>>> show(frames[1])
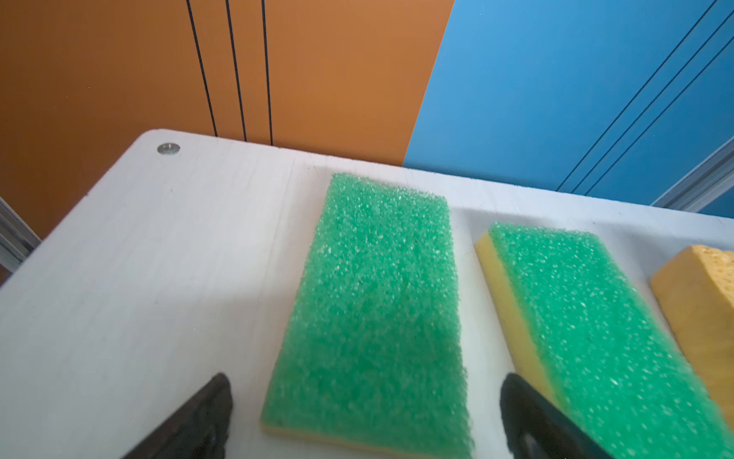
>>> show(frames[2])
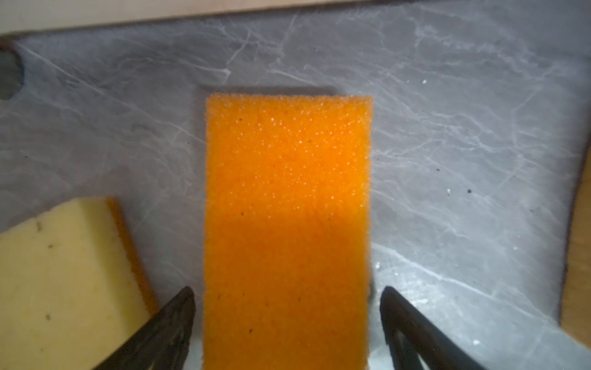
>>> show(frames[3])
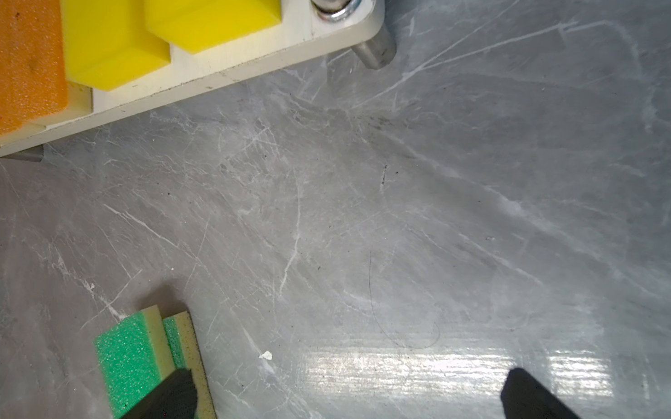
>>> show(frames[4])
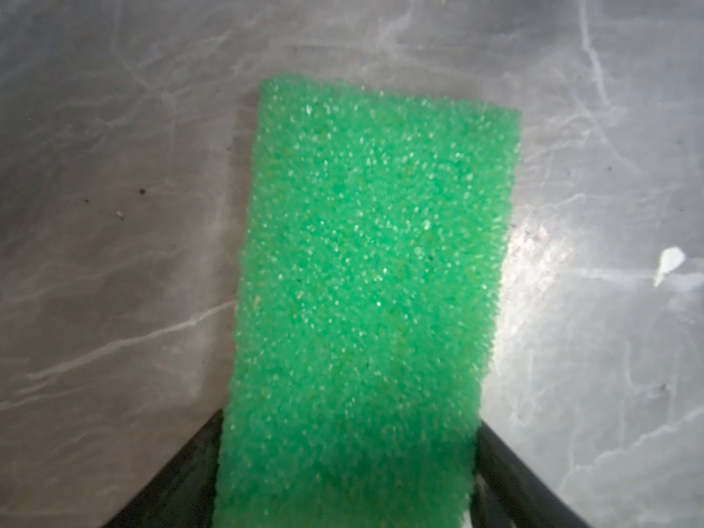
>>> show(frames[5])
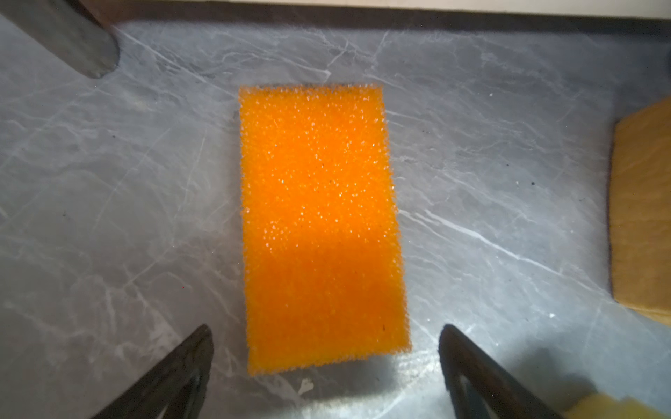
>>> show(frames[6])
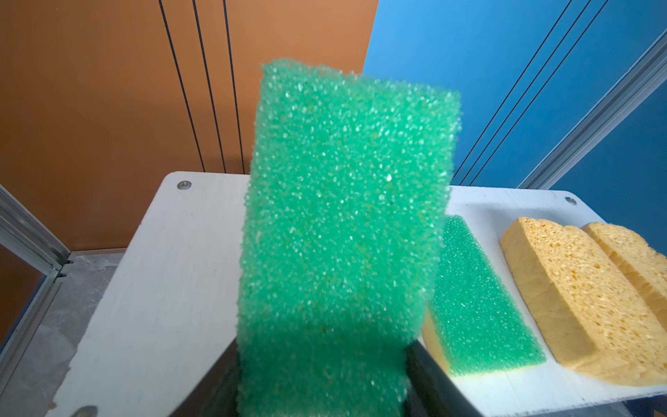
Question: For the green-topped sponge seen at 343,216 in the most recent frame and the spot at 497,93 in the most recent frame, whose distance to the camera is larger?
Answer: It's the spot at 497,93 in the most recent frame.

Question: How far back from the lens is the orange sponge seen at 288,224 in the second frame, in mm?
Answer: I'd say 84 millimetres.

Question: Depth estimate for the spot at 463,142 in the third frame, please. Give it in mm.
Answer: Close to 189 millimetres.

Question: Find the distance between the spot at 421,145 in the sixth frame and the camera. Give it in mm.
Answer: I'd estimate 65 millimetres.

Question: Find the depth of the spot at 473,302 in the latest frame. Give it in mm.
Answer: Somewhere near 165 millimetres.

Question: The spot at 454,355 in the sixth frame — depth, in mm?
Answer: The depth is 142 millimetres.

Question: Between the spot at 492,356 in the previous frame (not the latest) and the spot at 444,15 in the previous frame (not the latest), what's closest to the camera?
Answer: The spot at 492,356 in the previous frame (not the latest) is closest.

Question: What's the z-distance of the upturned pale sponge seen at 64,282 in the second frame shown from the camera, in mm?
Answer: Estimated at 85 millimetres.

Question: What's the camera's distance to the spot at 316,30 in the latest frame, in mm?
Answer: The spot at 316,30 in the latest frame sits about 329 millimetres away.

